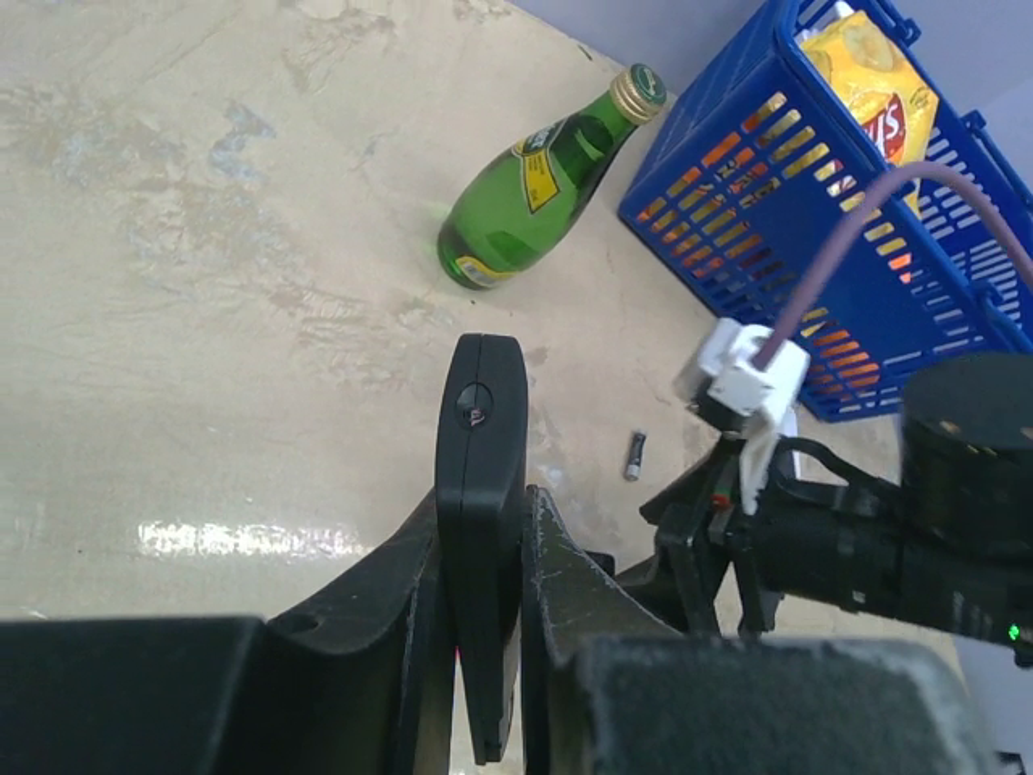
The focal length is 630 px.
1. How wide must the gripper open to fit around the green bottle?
Around 5.2cm
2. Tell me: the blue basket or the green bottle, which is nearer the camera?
The green bottle
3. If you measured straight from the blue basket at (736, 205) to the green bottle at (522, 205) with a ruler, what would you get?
Around 22.8cm
